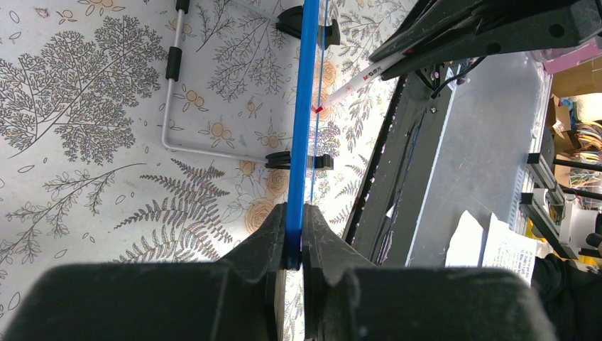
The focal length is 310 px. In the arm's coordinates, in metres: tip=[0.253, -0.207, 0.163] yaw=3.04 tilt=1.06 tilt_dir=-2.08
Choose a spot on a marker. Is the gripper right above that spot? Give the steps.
Marker: at (370, 72)
Where the gripper would land: (200, 201)
Error right in the image ≈ 0.088 m
Error up in the image ≈ 0.099 m
Image right, in the arm's axes = (cos(yaw), sin(yaw)) = (cos(3.04), sin(3.04)) = (-0.995, 0.101)
Image up, in the arm's axes = (-sin(yaw), cos(yaw)) = (-0.101, -0.995)
Move = error right * image right + error up * image up = 0.088 * (-0.995, 0.101) + 0.099 * (-0.101, -0.995) = (-0.098, -0.090) m
New position = tip + move = (0.253, -0.207) + (-0.098, -0.090) = (0.155, -0.297) m
Distance to move = sqrt((-0.098)^2 + (-0.090)^2) = 0.133 m
Lined up (within 0.02 m)? 0.133 >= 0.02, so no
